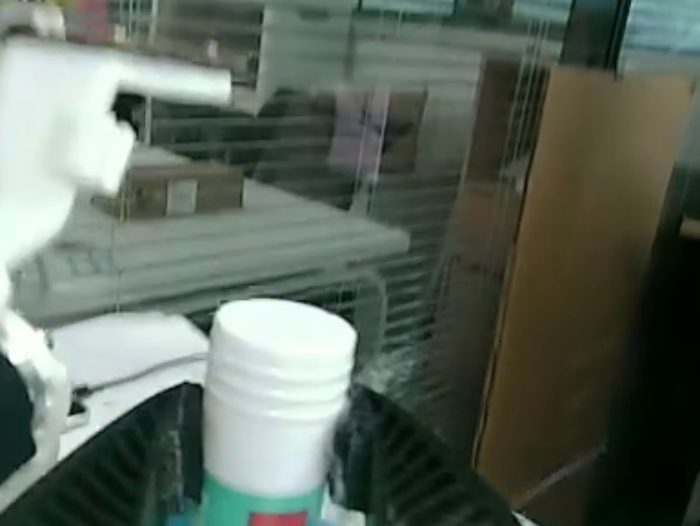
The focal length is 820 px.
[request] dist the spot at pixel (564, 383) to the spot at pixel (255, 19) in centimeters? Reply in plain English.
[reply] I get 81.2cm.
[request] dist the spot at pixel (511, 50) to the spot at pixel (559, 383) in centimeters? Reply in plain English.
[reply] I get 53.2cm.
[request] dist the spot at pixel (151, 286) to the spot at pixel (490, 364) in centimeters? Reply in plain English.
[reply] I get 56.9cm.
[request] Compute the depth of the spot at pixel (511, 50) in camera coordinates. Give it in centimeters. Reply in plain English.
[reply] Depth: 113.3cm.
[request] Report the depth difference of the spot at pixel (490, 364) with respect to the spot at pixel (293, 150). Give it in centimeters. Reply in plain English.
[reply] Close to 29.0cm.
